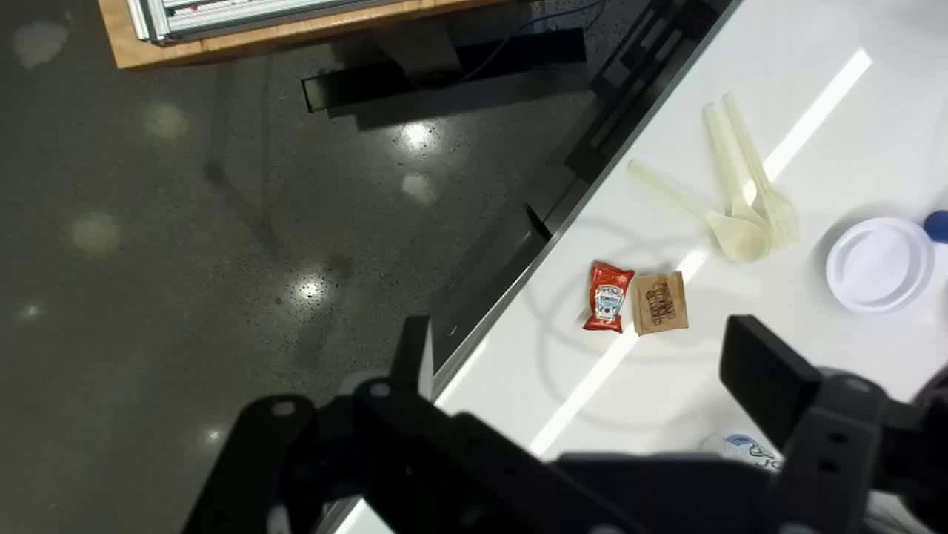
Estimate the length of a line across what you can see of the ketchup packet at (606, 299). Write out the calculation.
True span ≈ 6.2 cm
Edge pixels: (600, 330), (613, 265)
Span in the image = √((613 - 600)² + (330 - 265)²) = 66 px
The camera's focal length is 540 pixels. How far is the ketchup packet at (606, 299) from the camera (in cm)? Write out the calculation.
Distance from the camera = focal length · true span / span in the image = 540 · 6.2 / 66 = 50.7 cm
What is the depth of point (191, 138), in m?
1.347
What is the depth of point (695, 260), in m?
0.509
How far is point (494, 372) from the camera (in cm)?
53.7
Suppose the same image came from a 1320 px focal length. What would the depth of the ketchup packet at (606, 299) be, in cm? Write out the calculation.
Distance from the camera = focal length · true span / span in the image = 1320 · 6.2 / 66 = 124.0 cm
